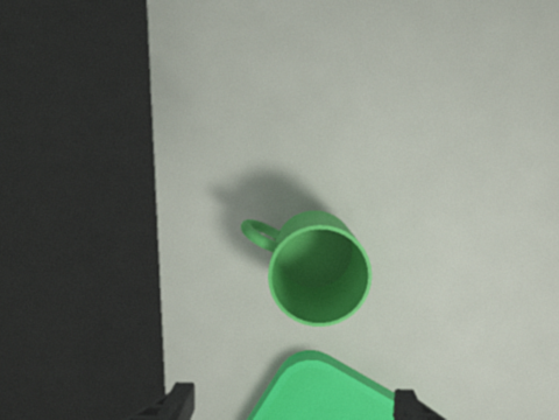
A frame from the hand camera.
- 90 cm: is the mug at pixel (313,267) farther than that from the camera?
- No.
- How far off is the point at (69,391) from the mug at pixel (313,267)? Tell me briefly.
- They're about 123.4 cm apart.
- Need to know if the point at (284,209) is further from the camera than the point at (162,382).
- No.
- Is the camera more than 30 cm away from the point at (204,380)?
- Yes.
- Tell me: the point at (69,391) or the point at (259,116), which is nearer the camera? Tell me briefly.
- Pretty sure it's the point at (259,116).
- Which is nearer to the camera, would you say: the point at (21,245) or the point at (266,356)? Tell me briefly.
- Pretty sure it's the point at (266,356).
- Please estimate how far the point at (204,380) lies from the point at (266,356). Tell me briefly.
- Looks like 7.4 cm.
